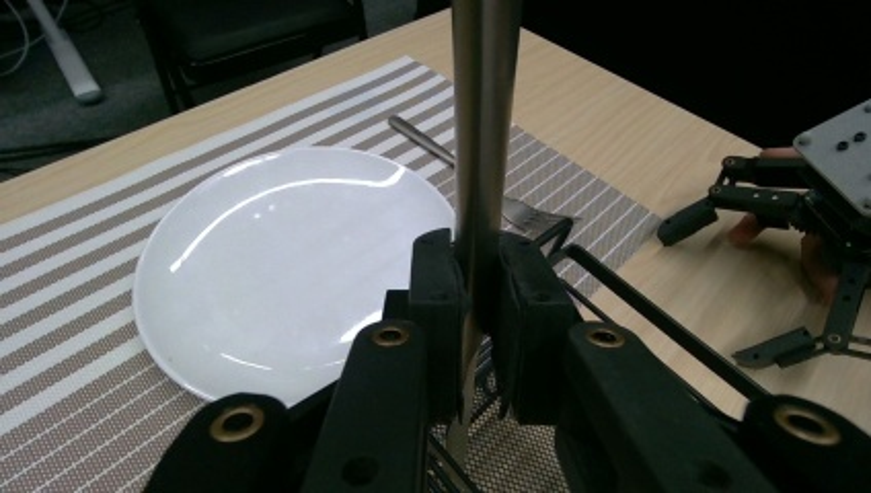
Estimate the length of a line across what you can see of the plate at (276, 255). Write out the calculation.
Physical size ≈ 19.1 cm
Edges: (183, 384), (361, 153)
Size in pixels = √((361 - 183)² + (384 - 153)²) = 292 px
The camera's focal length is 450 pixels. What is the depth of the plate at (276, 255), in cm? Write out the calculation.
Distance = focal length · physical size / size in pixels = 450 · 19.1 / 292 = 29.4 cm
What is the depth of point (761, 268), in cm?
31.7
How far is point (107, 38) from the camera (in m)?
1.575
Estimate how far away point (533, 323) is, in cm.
7.7
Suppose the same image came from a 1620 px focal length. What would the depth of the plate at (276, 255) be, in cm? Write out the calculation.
Distance = focal length · physical size / size in pixels = 1620 · 19.1 / 292 = 106.0 cm
